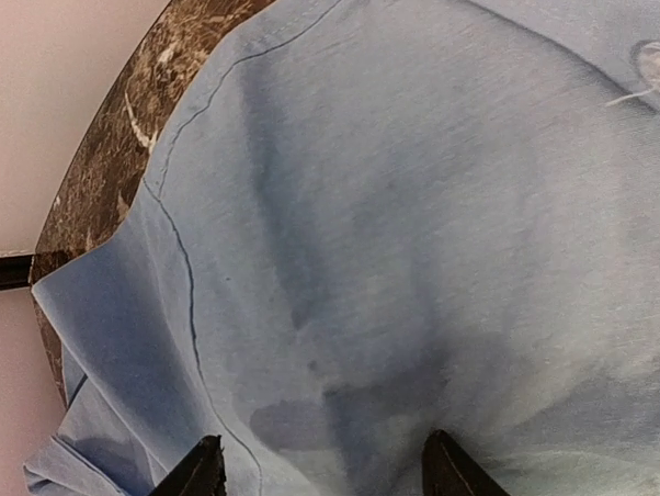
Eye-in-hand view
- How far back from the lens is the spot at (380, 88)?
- 92 mm
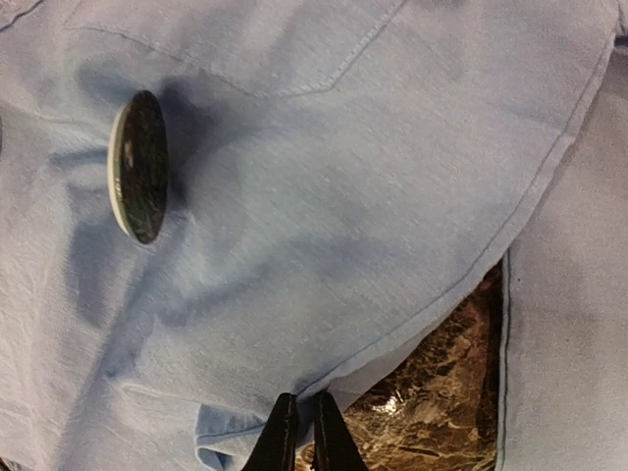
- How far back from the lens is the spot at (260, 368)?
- 99 mm
